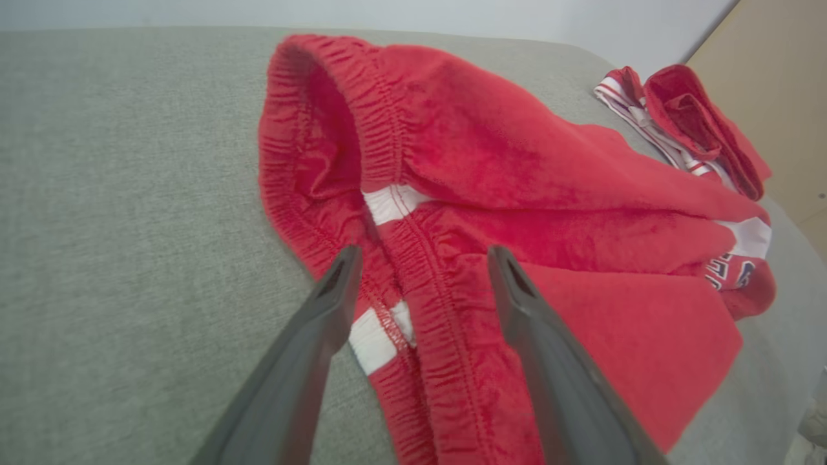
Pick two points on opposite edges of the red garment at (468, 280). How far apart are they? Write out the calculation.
Real size: about 14.0 cm
Edges: (393, 441), (548, 111)
Apparent size = sqrt((548 - 393)^2 + (441 - 111)^2) = 365 px
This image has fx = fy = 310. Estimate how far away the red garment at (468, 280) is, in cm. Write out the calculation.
Depth = focal length * real size / apparent size = 310 * 14.0 / 365 = 11.9 cm
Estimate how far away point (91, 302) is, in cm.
10.0
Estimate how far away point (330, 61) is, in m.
0.100
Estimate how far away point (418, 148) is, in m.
0.121
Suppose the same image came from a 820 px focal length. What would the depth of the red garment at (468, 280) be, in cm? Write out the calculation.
Depth = focal length * real size / apparent size = 820 * 14.0 / 365 = 31.5 cm
